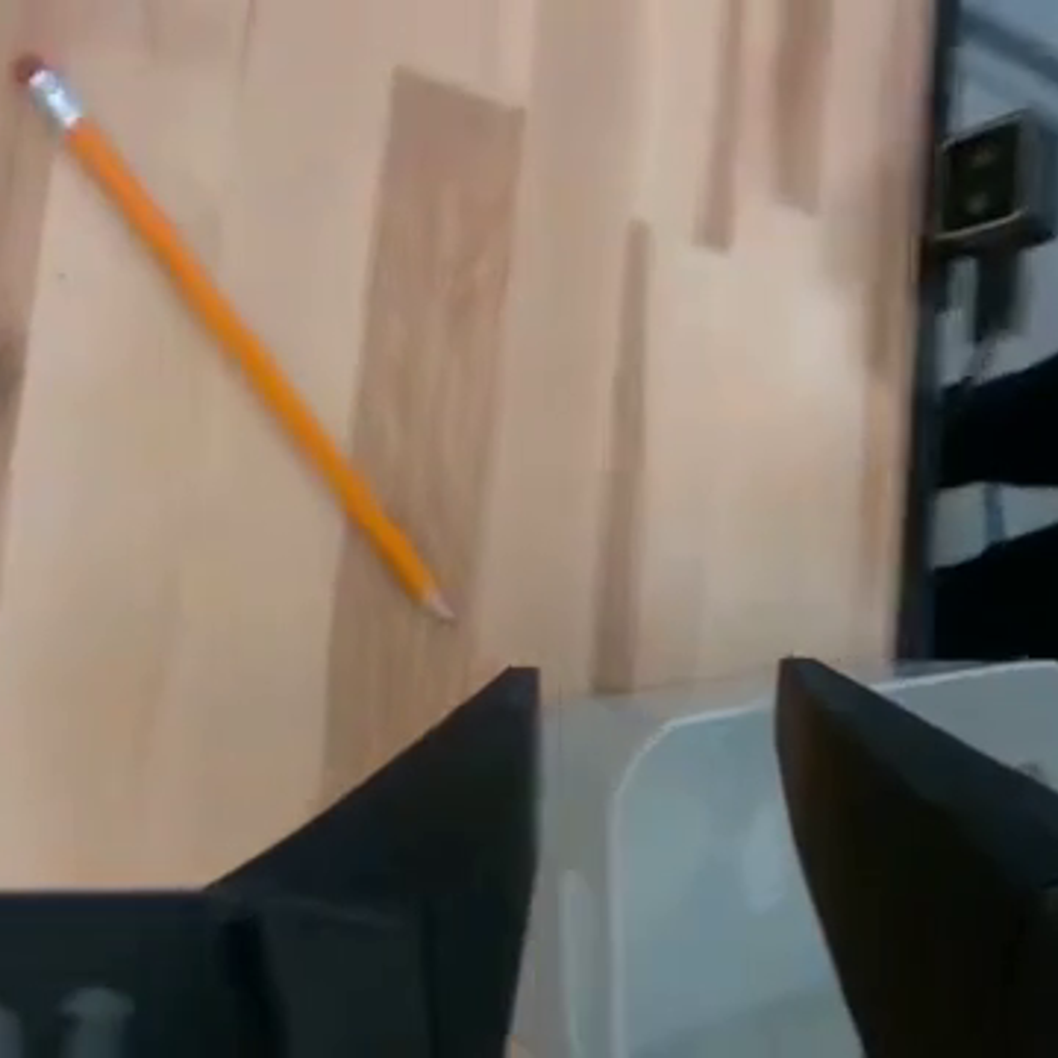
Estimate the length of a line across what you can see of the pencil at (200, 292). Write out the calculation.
Real size ≈ 19.0 cm
Opposite edges: (23, 56), (444, 618)
Size in pixels = √((444 − 23)² + (618 − 56)²) = 702 px
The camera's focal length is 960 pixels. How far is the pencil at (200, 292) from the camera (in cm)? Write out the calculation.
Depth = focal length × real size / size in pixels = 960 × 19.0 / 702 = 26.0 cm
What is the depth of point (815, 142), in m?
0.380
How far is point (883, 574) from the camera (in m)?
0.396
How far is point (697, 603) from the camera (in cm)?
34.9
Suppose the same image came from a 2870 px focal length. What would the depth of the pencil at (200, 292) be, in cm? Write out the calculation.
Depth = focal length × real size / size in pixels = 2870 × 19.0 / 702 = 77.7 cm
